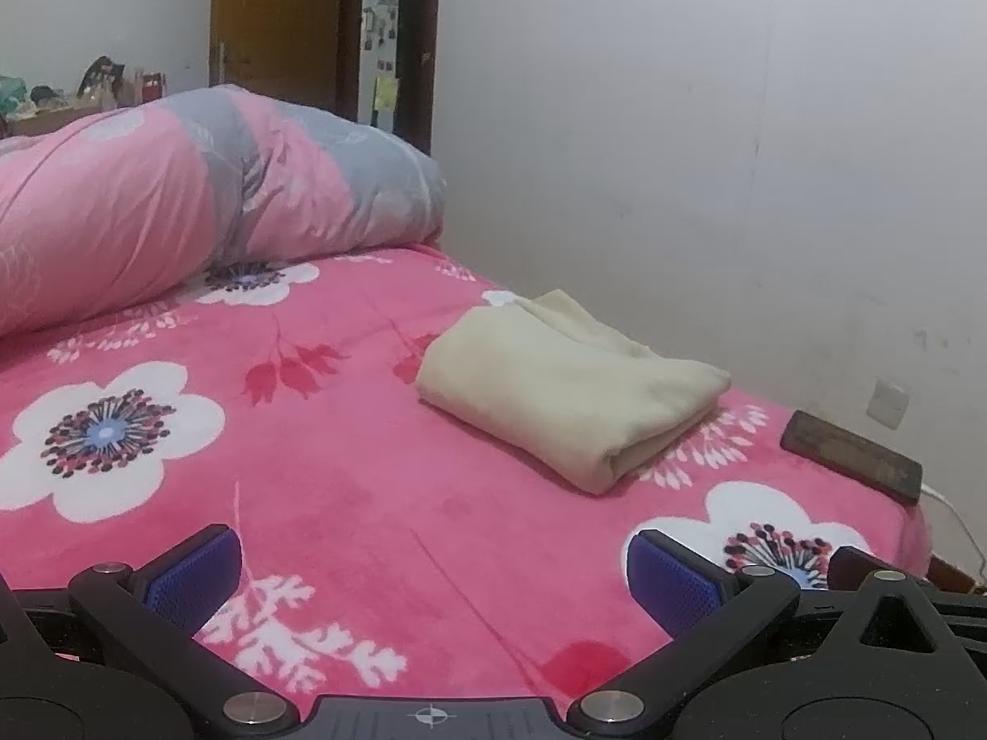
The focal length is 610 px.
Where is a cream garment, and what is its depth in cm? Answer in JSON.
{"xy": [561, 393], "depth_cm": 49.4}
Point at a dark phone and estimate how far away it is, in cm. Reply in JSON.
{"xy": [851, 458], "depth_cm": 48.8}
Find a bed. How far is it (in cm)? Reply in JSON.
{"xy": [351, 506], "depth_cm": 44.0}
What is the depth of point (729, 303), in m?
1.285
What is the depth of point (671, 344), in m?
1.450
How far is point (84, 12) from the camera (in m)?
1.681
